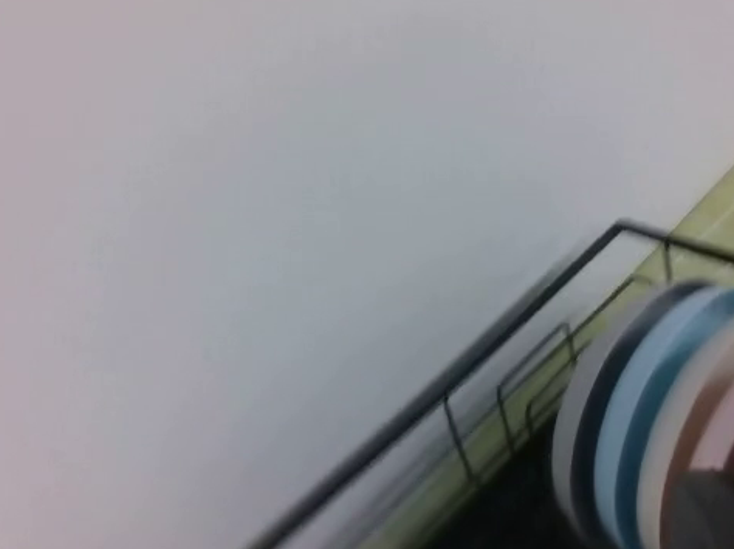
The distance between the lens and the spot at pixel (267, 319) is 0.496 meters.
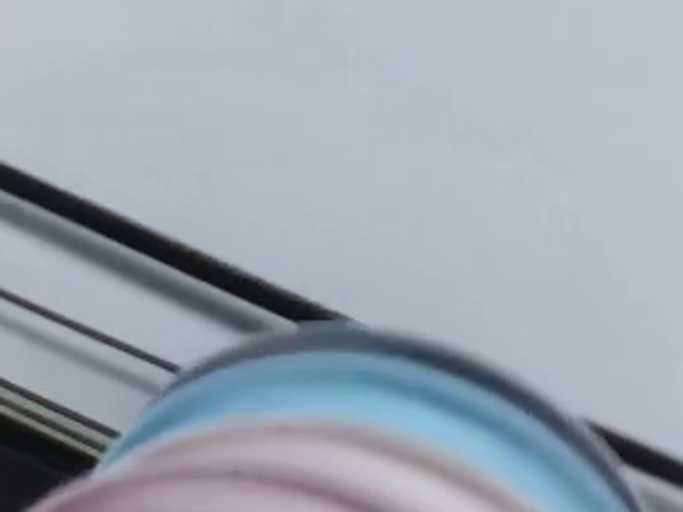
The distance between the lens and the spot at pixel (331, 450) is 0.340 meters.
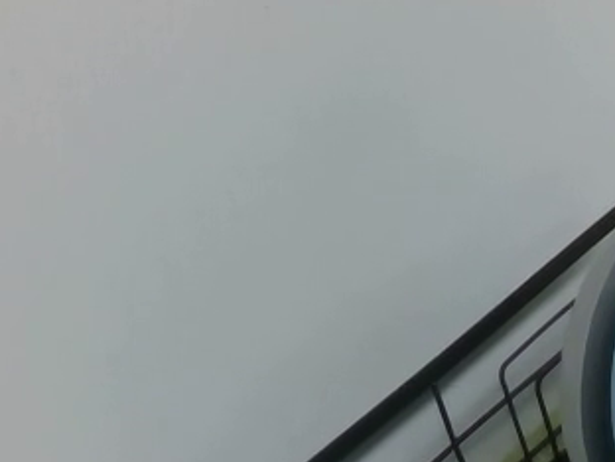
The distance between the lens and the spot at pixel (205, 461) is 0.565 meters.
